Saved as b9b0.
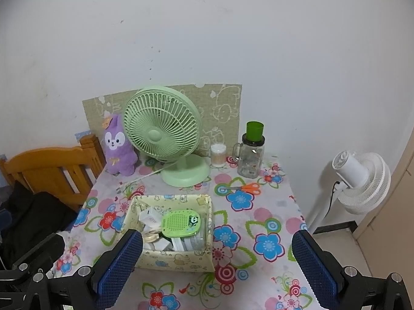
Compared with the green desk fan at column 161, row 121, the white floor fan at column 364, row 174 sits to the right in the photo.
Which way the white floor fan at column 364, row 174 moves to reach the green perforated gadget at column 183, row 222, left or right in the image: left.
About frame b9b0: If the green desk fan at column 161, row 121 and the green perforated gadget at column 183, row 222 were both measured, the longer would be the green desk fan.
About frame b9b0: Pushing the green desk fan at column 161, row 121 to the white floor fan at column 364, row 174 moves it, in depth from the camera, farther
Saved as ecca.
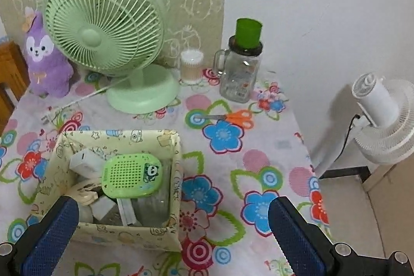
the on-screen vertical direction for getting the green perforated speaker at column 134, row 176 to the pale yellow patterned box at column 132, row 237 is down
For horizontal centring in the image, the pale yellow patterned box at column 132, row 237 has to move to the right.
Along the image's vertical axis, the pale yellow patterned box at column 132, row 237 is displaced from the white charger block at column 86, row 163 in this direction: down.
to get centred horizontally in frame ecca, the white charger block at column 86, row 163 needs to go right.
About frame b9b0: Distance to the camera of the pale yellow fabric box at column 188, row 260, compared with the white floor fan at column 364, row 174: closer.
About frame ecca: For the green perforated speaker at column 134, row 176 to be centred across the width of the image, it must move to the right.
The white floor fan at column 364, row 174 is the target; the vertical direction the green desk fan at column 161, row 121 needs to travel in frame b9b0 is down.
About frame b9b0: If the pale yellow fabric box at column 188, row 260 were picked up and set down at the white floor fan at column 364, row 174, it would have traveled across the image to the right.
